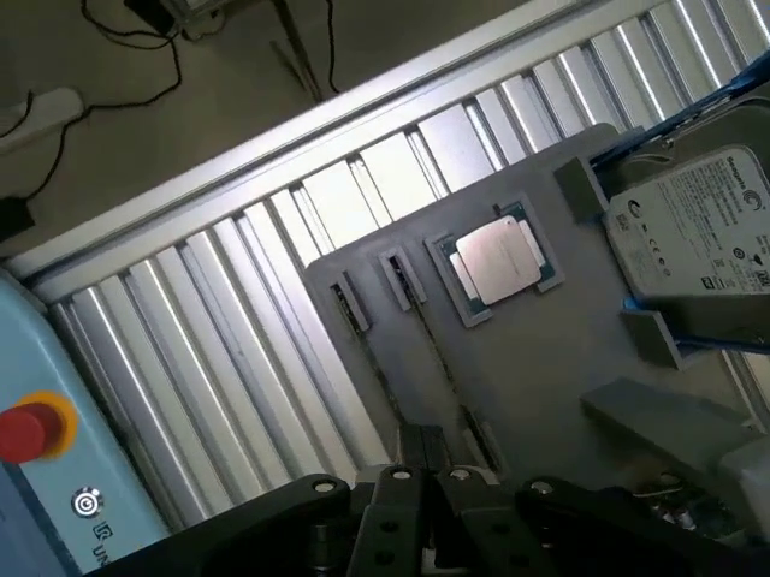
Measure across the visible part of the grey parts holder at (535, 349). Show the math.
Actual span: about 17.2 cm
Opposite edges: (370, 415), (627, 294)
Span in the image = sqrt((627 - 370)^2 + (415 - 294)^2) = 284 px
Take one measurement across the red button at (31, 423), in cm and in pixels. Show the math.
Actual span: about 2.8 cm
Opposite edges: (31, 403), (31, 459)
Span in the image = 459 - 403 = 56 px
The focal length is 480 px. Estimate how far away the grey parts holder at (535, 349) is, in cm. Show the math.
Distance from the camera = focal length * actual span / span in the image = 480 * 17.2 / 284 = 29.1 cm
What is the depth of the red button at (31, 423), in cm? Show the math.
Distance from the camera = focal length * actual span / span in the image = 480 * 2.8 / 56 = 24.0 cm
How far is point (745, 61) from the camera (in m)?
0.29
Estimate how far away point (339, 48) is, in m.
1.12
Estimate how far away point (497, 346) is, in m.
0.28
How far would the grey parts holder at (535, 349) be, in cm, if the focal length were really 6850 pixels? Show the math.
Distance from the camera = focal length * actual span / span in the image = 6850 * 17.2 / 284 = 414.9 cm
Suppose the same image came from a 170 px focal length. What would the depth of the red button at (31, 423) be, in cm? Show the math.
Distance from the camera = focal length * actual span / span in the image = 170 * 2.8 / 56 = 8.5 cm
